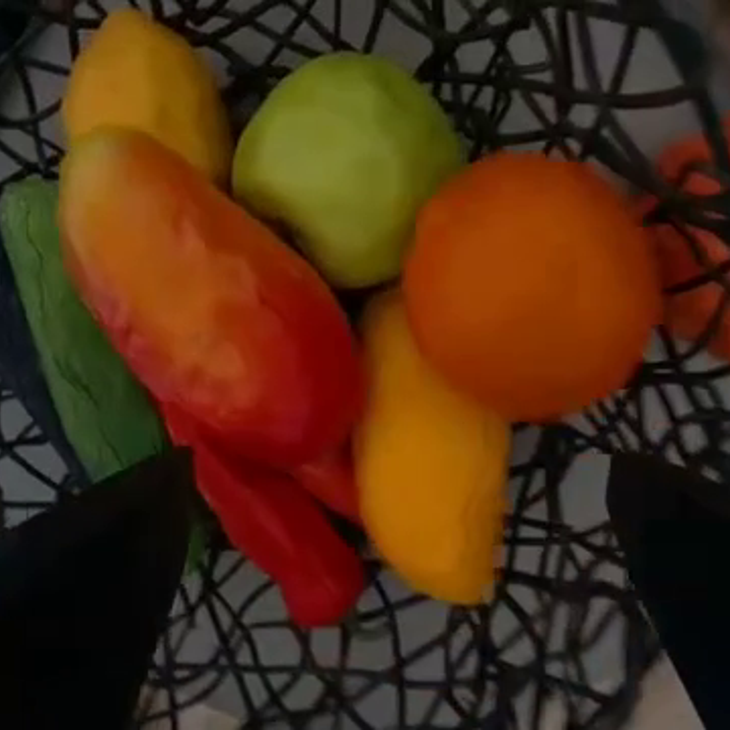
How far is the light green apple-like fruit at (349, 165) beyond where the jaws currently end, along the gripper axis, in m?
about 0.105 metres
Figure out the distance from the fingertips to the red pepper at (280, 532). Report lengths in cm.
about 13.8 centimetres
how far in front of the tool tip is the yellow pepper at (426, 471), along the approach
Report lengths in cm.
about 9.3 centimetres
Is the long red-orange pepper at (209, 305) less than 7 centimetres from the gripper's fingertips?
no
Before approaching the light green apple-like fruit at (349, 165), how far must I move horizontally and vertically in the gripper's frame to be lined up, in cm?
left by 1.2 centimetres; up by 4.7 centimetres
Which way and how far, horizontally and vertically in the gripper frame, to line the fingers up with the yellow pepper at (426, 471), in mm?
right by 13 millimetres; down by 48 millimetres
